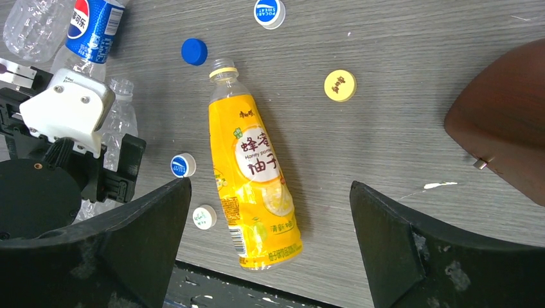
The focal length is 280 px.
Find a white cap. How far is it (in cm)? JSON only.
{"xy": [205, 217], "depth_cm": 35.1}
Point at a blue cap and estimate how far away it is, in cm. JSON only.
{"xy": [193, 47], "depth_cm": 32.2}
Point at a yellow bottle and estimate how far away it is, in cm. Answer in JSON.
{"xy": [252, 188], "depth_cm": 26.8}
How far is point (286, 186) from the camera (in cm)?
28.2
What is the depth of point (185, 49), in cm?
32.7
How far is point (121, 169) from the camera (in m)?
0.304
